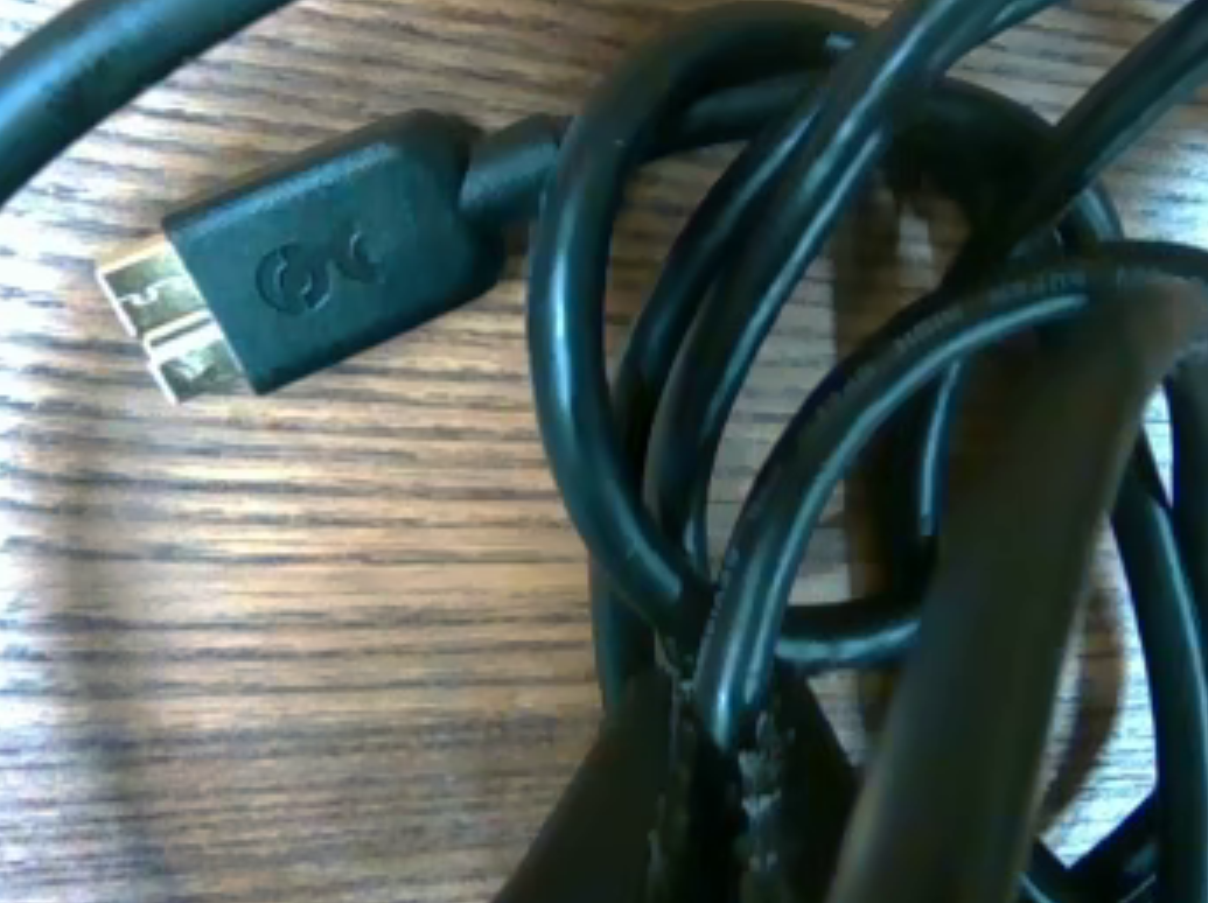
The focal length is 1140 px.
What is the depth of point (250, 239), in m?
0.08
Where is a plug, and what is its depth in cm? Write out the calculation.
Location: (341, 250)
Endpoints: (305, 153), (390, 338)
Apparent span = sqrt((390 - 305)^2 + (338 - 153)^2) = 204 px
Actual span ≈ 1.5 cm
Depth = focal length * actual span / apparent span = 1140 * 1.5 / 204 = 8.4 cm
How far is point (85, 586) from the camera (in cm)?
8.9
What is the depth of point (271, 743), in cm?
9.7
